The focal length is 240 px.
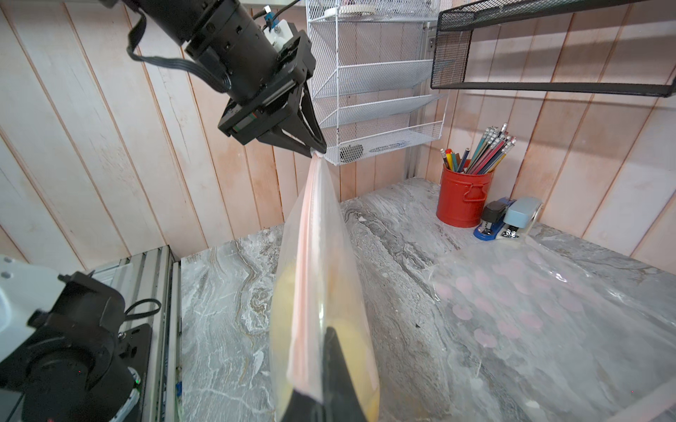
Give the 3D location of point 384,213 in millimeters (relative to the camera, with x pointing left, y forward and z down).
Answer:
(-152, 601, 13)

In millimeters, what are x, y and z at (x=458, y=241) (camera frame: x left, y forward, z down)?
(-277, 486, 63)

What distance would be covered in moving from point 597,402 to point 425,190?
50.8cm

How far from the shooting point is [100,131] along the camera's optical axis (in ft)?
1.40

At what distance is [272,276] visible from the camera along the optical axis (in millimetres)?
437

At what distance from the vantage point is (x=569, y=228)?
490mm

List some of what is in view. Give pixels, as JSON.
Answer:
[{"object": "pink zip strip", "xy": [308, 234]}]

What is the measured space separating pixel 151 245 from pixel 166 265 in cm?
8.1

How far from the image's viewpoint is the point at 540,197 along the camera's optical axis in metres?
0.52

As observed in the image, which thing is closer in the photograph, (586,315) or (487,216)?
(586,315)

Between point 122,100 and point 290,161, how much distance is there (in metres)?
0.34

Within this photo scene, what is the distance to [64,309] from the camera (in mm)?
189

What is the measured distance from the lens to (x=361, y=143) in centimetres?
54.3

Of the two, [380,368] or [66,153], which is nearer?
[380,368]

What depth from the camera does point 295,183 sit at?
0.64 m

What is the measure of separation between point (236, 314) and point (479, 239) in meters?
0.48

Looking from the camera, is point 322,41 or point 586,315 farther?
point 322,41

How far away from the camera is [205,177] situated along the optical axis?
21.06 inches
